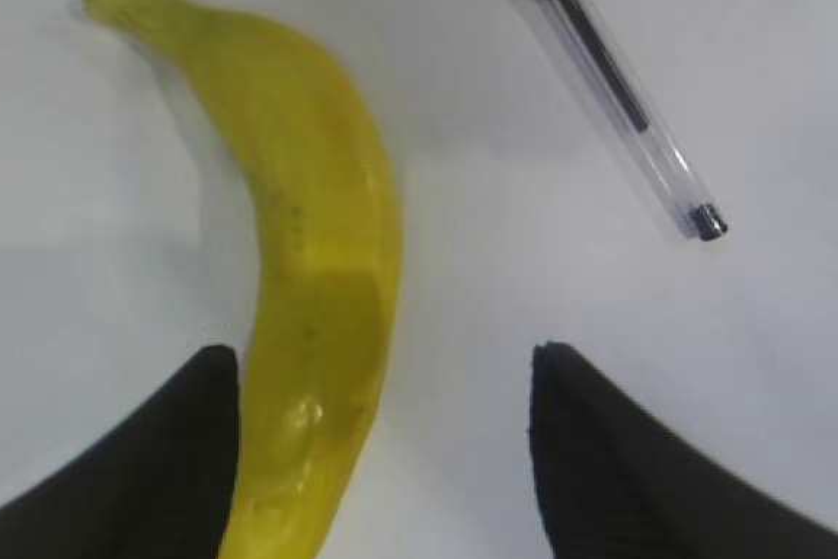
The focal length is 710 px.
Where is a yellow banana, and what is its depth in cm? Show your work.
Location: (290, 114)
Edges: (220, 10), (335, 512)
Span in the image = sqrt((335 - 220)**2 + (512 - 10)**2) = 515 px
Real span ~ 12.4 cm
Distance = focal length * real span / span in the image = 710 * 12.4 / 515 = 17.1 cm
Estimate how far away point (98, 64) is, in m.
0.193
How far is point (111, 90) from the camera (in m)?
0.193
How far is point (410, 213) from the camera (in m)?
0.201
